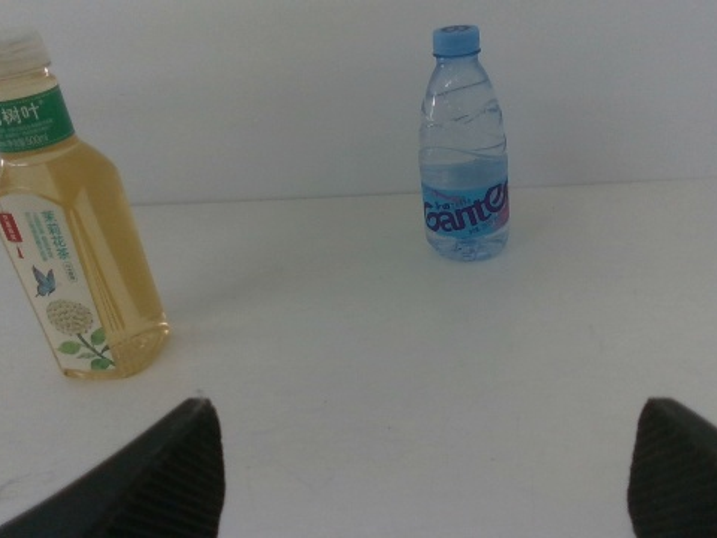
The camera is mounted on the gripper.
How far apart, point to point, are the spot at pixel 702,311 and the spot at pixel 375,402 (metres)? Roughly is fine. Answer: 0.22 m.
What's the distance to the spot at pixel 684,202 from the camera position (metres)? Roughly is fine. Answer: 0.56 m.
depth from camera for the spot at pixel 295,262
[metres] Roughly is fine. Answer: 0.54 m.
How far does the spot at pixel 317,141 lie from the point of view of this shot (metres)? Roughly is fine. Answer: 0.64 m.
What is the direct line distance between the spot at pixel 199,93 and the spot at pixel 475,335 (metres)? Roughly is fine. Answer: 0.36 m.
